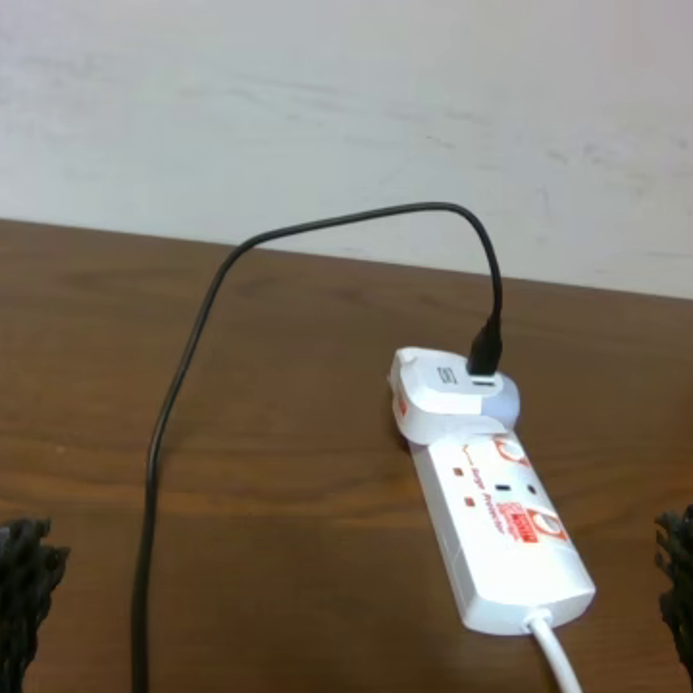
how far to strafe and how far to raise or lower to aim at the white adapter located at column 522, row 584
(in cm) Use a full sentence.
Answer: Before approaching the white adapter located at column 522, row 584, the arm must first move 7.9 centimeters right and 14.2 centimeters down.
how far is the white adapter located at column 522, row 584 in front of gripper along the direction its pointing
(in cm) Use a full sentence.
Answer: Counting only the direction the gripper points, the white adapter located at column 522, row 584 is ahead of the jaw tips by 13.7 centimeters.
